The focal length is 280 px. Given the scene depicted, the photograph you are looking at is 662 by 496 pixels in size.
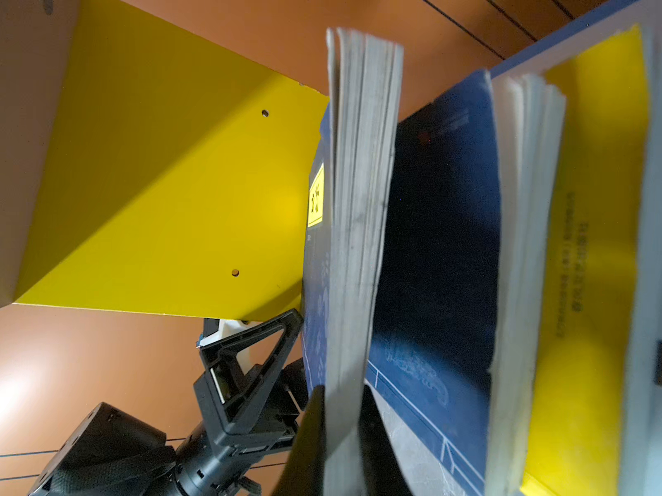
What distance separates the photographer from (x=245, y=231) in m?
0.23

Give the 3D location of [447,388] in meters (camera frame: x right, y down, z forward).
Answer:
(0.044, 0.050, 0.105)

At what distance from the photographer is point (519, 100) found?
0.08 meters

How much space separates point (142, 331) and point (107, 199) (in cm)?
40.3

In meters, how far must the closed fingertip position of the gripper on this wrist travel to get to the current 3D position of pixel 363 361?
0.03

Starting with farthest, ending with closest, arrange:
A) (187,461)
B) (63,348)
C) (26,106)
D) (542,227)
(63,348)
(187,461)
(26,106)
(542,227)

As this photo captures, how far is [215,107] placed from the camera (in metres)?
0.22

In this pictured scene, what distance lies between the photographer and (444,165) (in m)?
0.10

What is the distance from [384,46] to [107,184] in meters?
0.21

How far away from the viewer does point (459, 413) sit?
0.328 ft

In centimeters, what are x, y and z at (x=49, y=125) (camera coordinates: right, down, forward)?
(-17.8, -7.3, 18.1)

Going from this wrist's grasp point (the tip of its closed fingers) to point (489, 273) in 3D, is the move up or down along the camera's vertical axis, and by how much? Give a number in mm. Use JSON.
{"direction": "up", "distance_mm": 40}

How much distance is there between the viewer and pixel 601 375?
80mm

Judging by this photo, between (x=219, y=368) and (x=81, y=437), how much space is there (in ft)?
0.33

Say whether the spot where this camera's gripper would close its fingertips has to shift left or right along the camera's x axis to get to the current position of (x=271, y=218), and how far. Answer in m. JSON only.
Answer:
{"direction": "left", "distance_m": 0.053}

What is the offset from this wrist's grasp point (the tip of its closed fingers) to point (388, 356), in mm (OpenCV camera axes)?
(27, 4, 48)

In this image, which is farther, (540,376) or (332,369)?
(540,376)

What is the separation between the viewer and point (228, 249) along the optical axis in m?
0.23

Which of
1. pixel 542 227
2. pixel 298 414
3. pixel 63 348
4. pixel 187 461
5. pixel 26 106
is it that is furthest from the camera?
pixel 63 348

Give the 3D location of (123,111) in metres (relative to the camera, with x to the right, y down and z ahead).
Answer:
(-0.145, -0.090, 0.199)

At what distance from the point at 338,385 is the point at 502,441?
6.4cm

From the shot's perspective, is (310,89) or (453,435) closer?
(453,435)

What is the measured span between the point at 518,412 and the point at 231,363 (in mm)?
187

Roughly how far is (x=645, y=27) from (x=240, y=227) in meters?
0.23

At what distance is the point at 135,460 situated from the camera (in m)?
0.22

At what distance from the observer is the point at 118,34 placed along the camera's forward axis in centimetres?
19.5

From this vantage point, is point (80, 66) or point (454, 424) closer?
point (454, 424)
